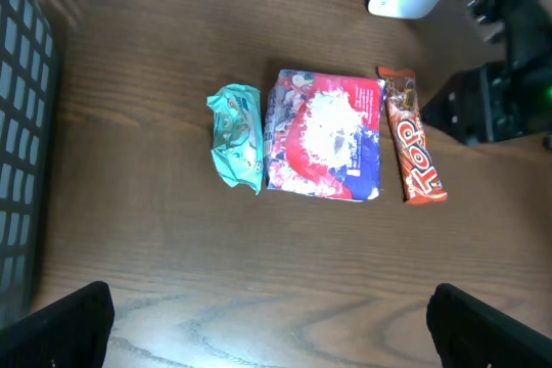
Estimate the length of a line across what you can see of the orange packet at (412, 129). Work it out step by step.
Physical size ≈ 17.3 cm
Edge pixels: (400, 71), (427, 202)
Size in the image = √((427 − 400)² + (202 − 71)²) = 134 px
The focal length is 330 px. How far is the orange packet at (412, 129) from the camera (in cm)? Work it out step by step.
Distance from the camera = focal length × physical size / size in the image = 330 × 17.3 / 134 = 42.6 cm
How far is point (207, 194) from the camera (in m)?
0.37
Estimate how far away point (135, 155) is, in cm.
36.9
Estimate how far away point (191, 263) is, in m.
0.36
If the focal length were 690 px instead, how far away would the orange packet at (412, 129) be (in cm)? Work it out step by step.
Distance from the camera = focal length × physical size / size in the image = 690 × 17.3 / 134 = 89.1 cm
